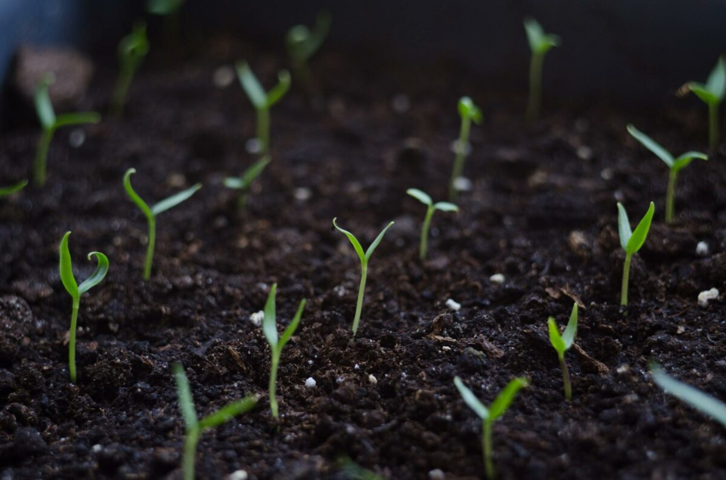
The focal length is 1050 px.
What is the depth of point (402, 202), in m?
0.388
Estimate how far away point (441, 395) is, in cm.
29.2
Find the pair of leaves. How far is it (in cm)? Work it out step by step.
Position in the image: (497, 402)
Opposite edges: (464, 402), (529, 384)
Apparent size = √((529 − 464)² + (402 − 384)²) = 67 px
Physical size ≈ 1.7 cm
Distance from the camera = focal length × physical size / apparent size = 1050 × 1.7 / 67 = 26.6 cm
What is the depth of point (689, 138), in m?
0.402
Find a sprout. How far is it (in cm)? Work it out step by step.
Position in the image: (77, 291)
Opposite edges: (69, 232), (71, 381)
Apparent size = √((71 − 69)² + (381 − 232)²) = 149 px
Physical size ≈ 4.3 cm
Distance from the camera = focal length × physical size / apparent size = 1050 × 4.3 / 149 = 30.3 cm
